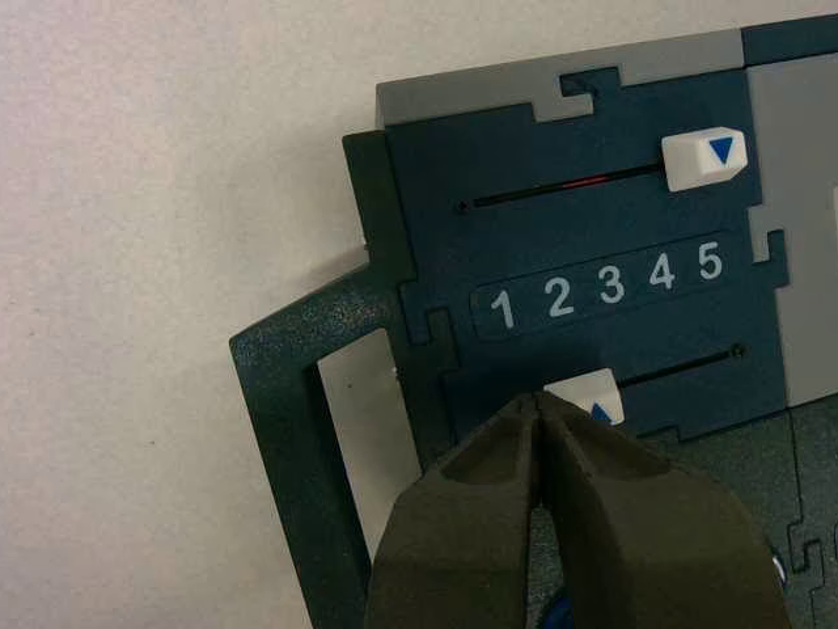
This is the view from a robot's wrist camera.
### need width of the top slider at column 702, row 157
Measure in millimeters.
Roughly 13 mm

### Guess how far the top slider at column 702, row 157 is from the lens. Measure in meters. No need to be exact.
Roughly 0.14 m

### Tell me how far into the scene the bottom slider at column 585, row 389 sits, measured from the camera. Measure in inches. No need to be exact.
Roughly 6 in

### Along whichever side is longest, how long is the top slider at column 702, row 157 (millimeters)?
Roughly 20 mm

